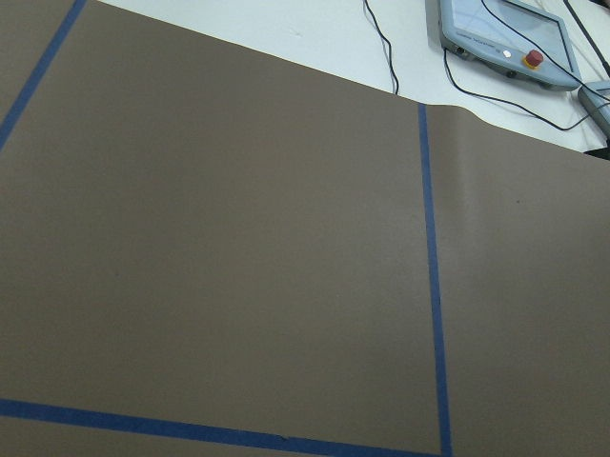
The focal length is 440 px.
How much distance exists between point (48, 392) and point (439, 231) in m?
0.368

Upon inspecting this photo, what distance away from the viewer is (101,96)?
1.364 feet

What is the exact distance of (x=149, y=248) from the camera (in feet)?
1.181

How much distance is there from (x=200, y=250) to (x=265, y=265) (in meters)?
0.056

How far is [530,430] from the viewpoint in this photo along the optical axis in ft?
1.255

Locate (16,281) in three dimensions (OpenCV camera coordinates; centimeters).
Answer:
(-20.9, 3.6, 31.9)

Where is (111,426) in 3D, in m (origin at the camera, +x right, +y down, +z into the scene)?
(-0.130, 0.130, 0.295)

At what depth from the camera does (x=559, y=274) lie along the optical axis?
0.480m

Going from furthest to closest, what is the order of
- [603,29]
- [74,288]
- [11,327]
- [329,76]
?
[603,29], [329,76], [74,288], [11,327]

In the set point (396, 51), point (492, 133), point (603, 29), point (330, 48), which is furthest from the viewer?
point (603, 29)

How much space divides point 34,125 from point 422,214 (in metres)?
0.374

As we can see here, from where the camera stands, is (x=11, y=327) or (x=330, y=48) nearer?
(x=11, y=327)

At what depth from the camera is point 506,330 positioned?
42.5cm

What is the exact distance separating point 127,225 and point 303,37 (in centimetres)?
48.1

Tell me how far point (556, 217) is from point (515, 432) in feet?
0.871

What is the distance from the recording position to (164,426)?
0.997 ft

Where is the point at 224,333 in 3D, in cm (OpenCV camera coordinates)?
(-6.3, 8.0, 34.5)

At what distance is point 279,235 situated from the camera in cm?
40.1

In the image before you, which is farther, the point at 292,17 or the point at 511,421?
the point at 292,17

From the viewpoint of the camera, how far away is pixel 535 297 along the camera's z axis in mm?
456

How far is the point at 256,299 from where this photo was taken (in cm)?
36.7

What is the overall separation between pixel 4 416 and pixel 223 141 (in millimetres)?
280

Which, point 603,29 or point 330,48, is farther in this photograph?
point 603,29
